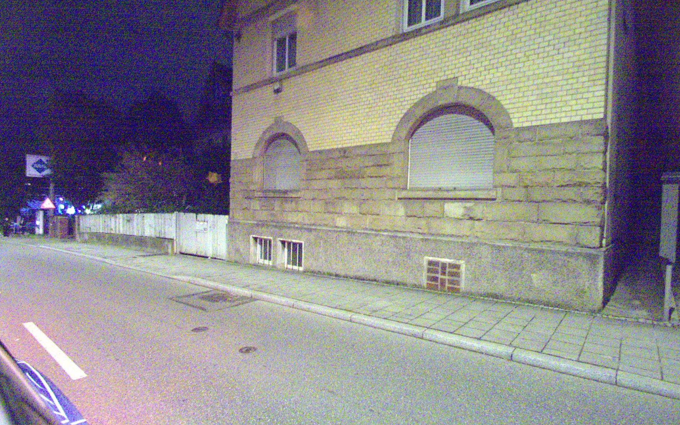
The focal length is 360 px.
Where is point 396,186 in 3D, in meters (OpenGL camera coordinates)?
(1.12, 0.49, -7.11)

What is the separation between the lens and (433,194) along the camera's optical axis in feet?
21.5

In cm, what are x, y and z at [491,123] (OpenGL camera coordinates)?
(260, 148, -618)

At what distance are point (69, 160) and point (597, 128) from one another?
35.1 meters

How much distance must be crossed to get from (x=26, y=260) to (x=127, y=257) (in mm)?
3796

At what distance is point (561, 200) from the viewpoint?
5.31 metres

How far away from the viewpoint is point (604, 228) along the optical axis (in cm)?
498

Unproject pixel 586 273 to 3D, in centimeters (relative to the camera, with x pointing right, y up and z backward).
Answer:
(344, -82, -507)

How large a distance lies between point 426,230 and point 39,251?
19494 millimetres

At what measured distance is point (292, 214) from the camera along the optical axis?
904cm

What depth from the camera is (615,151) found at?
519 cm

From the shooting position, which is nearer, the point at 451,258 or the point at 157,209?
the point at 451,258

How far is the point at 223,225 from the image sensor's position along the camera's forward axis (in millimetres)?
11271

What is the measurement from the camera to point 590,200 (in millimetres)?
5113

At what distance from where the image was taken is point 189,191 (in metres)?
17.9

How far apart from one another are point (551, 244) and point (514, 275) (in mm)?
690

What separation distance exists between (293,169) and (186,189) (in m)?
10.2

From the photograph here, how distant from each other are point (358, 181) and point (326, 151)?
1226mm

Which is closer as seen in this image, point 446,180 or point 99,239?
point 446,180

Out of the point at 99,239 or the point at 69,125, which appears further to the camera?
the point at 69,125

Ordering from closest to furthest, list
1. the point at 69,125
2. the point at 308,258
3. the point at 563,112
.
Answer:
1. the point at 563,112
2. the point at 308,258
3. the point at 69,125

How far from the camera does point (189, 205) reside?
18.3m

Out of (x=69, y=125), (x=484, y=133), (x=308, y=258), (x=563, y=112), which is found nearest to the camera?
(x=563, y=112)
